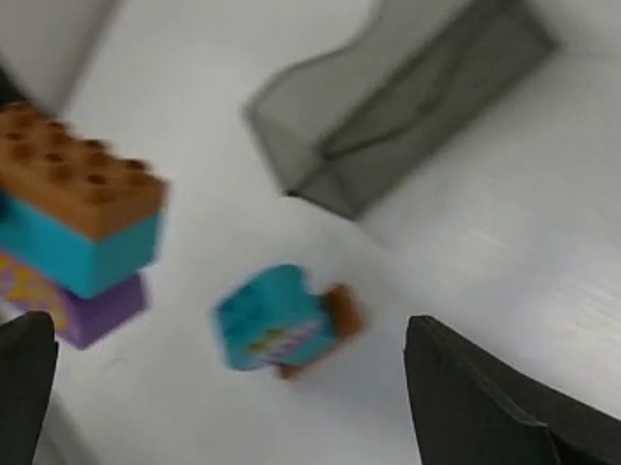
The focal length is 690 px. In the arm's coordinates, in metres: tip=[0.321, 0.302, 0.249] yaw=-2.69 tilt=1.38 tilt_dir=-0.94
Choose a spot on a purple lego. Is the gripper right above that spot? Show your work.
Purple lego: at (85, 320)
Where the gripper would land: (598, 448)
Gap right in the picture ≈ -0.065 m
Gap up in the picture ≈ 0.018 m
Picture right, in the arm's axes = (cos(yaw), sin(yaw)) = (cos(-2.69), sin(-2.69)) = (-0.900, -0.436)
Picture up, in the arm's axes = (-sin(yaw), cos(yaw)) = (0.436, -0.900)
Move = gap right × picture right + gap up × picture up = -0.065 × (-0.900, -0.436) + 0.018 × (0.436, -0.900) = (0.066, 0.012) m
Goal = tip + move = (0.321, 0.302) + (0.066, 0.012) = (0.387, 0.314) m
Length of the move = √(0.066² + 0.012²) = 0.067 m
Lined up (within 0.02 m)? 0.067 ≥ 0.02, so no
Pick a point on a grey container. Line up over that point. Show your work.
Grey container: at (349, 118)
Where the gripper would land: (598, 448)
Gap right in the picture ≈ -0.109 m
Gap up in the picture ≈ 0.217 m
Picture right, in the arm's axes = (cos(yaw), sin(yaw)) = (cos(-2.69), sin(-2.69)) = (-0.900, -0.436)
Picture up, in the arm's axes = (-sin(yaw), cos(yaw)) = (0.436, -0.900)
Move = gap right × picture right + gap up × picture up = -0.109 × (-0.900, -0.436) + 0.217 × (0.436, -0.900) = (0.193, -0.148) m
Goal = tip + move = (0.321, 0.302) + (0.193, -0.148) = (0.514, 0.154) m
Length of the move = √(0.193² + (-0.148)²) = 0.243 m
Lined up before the move (within 0.02 m)? 0.243 ≥ 0.02, so no
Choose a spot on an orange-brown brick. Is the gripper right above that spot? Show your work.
Orange-brown brick: at (88, 188)
Where the gripper would land: (598, 448)
Gap right in the picture ≈ -0.040 m
Gap up in the picture ≈ 0.044 m
Picture right, in the arm's axes = (cos(yaw), sin(yaw)) = (cos(-2.69), sin(-2.69)) = (-0.900, -0.436)
Picture up, in the arm's axes = (-sin(yaw), cos(yaw)) = (0.436, -0.900)
Move = gap right × picture right + gap up × picture up = -0.040 × (-0.900, -0.436) + 0.044 × (0.436, -0.900) = (0.055, -0.022) m
Goal = tip + move = (0.321, 0.302) + (0.055, -0.022) = (0.376, 0.280) m
Length of the move = √(0.055² + (-0.022)²) = 0.059 m
Lined up (within 0.02 m)? 0.059 ≥ 0.02, so no
